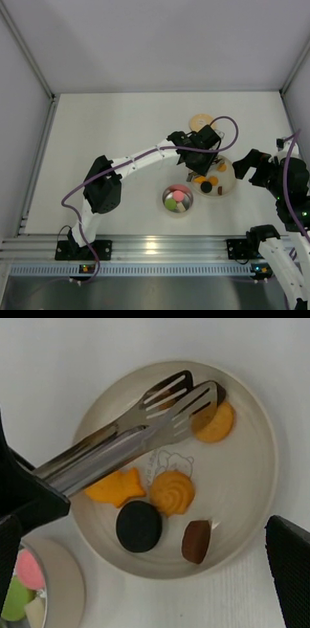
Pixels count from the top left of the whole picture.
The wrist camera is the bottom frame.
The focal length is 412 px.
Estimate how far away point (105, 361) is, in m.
0.44
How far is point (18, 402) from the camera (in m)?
0.48
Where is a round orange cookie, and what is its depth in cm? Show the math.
Position in the image: (217, 424)
Edges: (205, 442), (233, 409)
Apparent span = √((233 − 205)² + (442 − 409)²) = 43 px
Real span ≈ 3.7 cm
Distance from the camera = focal length × real span / apparent span = 412 × 3.7 / 43 = 35.5 cm
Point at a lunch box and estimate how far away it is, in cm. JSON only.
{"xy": [50, 603], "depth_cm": 34.0}
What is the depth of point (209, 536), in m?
0.35
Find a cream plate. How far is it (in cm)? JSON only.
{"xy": [248, 483], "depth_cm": 34.7}
